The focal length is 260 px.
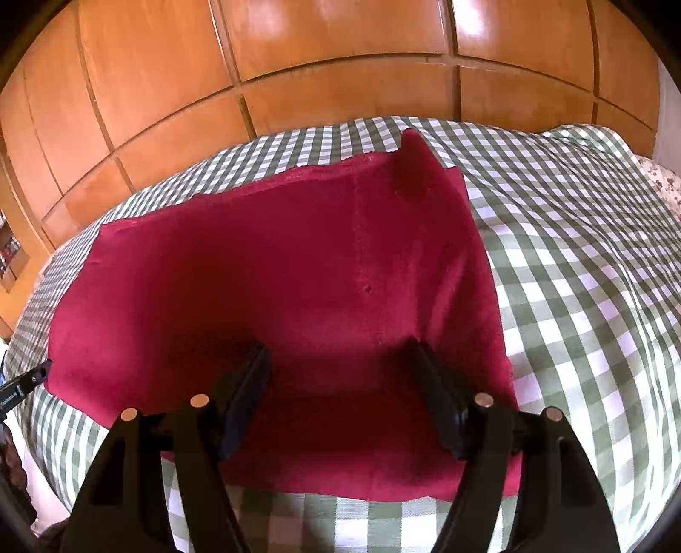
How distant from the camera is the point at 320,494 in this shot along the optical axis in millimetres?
89

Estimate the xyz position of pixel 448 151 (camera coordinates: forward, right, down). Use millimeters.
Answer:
(278, 139, -169)

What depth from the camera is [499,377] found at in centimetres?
9.0

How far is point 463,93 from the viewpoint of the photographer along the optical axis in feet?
1.134

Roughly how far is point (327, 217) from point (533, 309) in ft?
0.495

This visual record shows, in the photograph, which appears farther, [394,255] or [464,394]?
[394,255]

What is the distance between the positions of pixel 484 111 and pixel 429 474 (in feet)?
1.842

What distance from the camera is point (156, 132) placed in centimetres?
40.0

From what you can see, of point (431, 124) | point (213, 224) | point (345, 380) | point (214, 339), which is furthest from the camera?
point (431, 124)

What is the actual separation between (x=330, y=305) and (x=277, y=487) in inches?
3.78

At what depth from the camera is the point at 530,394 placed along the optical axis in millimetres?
102

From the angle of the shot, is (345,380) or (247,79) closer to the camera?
(345,380)

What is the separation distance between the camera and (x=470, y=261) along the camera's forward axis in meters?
0.121

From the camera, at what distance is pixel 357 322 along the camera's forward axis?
129mm

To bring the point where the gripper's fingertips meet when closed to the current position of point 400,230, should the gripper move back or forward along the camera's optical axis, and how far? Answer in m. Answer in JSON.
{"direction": "forward", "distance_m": 0.025}

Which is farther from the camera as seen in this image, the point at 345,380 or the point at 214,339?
the point at 214,339

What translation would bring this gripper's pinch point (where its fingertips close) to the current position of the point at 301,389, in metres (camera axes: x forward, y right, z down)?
(-0.014, -0.018, 0.012)

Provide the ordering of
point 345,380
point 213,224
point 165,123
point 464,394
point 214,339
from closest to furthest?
point 464,394 < point 345,380 < point 214,339 < point 213,224 < point 165,123

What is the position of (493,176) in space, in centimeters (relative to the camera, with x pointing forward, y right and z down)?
(24.6, 18.0, -12.6)

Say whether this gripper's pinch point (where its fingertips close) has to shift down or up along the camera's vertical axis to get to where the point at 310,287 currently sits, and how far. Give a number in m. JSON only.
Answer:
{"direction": "up", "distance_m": 0.035}

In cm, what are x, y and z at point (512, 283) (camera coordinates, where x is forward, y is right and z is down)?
(14.5, 11.5, -0.2)

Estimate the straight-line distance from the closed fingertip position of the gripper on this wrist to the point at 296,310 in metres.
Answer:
0.034

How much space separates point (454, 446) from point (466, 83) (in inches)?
21.10

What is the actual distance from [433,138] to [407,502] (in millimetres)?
388

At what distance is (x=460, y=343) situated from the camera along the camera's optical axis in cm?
10.8

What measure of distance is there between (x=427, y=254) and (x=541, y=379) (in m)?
0.099

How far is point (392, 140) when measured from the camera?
31.1 cm
